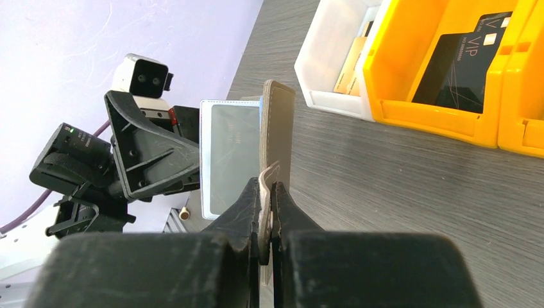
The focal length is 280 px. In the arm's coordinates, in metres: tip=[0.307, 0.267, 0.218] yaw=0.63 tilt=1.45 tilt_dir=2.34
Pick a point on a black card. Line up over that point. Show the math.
Black card: at (452, 85)
Where the gripper would land: (431, 238)
Error right in the image ≈ 0.065 m
Error up in the image ≈ 0.137 m
Image right, in the arm's axes = (cos(yaw), sin(yaw)) = (cos(0.63), sin(0.63)) = (0.808, 0.589)
Image up, in the arm's axes = (-sin(yaw), cos(yaw)) = (-0.589, 0.808)
Move = error right × image right + error up × image up = 0.065 × (0.808, 0.589) + 0.137 × (-0.589, 0.808) = (-0.028, 0.149) m
Target = tip + move = (0.307, 0.267) + (-0.028, 0.149) = (0.279, 0.416) m
Distance to move = √((-0.028)² + 0.149²) = 0.152 m
Already lined up (within 0.02 m)? 0.152 ≥ 0.02, so no
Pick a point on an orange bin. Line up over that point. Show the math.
Orange bin: at (420, 19)
Where the gripper would land: (431, 238)
Error right in the image ≈ 0.066 m (measured parallel to the ground, though from here the point appears left of the landing spot)
Error up in the image ≈ 0.212 m
Image right, in the arm's axes = (cos(yaw), sin(yaw)) = (cos(0.63), sin(0.63)) = (0.808, 0.589)
Image up, in the arm's axes = (-sin(yaw), cos(yaw)) = (-0.589, 0.808)
Move = error right × image right + error up × image up = 0.066 × (0.808, 0.589) + 0.212 × (-0.589, 0.808) = (-0.072, 0.210) m
Target = tip + move = (0.307, 0.267) + (-0.072, 0.210) = (0.235, 0.477) m
Distance to move = √((-0.072)² + 0.210²) = 0.222 m
Already lined up (within 0.02 m)? 0.222 ≥ 0.02, so no
